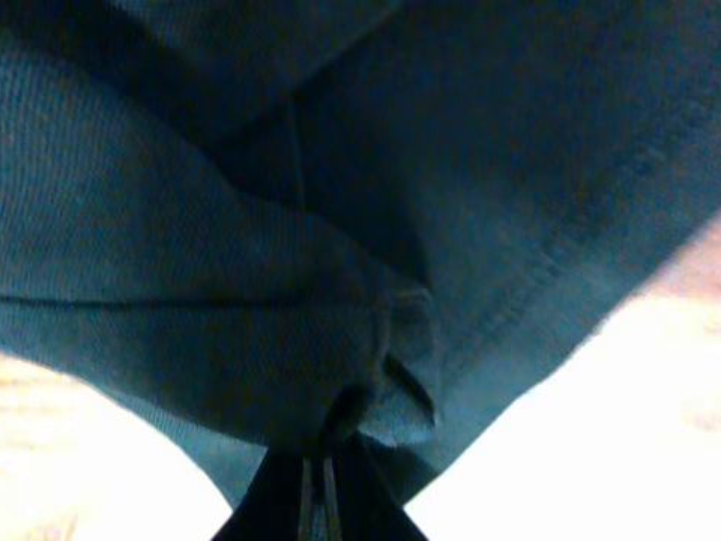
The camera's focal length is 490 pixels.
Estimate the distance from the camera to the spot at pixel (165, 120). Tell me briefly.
86 mm from the camera.
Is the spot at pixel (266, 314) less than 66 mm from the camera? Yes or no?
no
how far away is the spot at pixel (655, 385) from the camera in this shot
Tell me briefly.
About 102 mm.
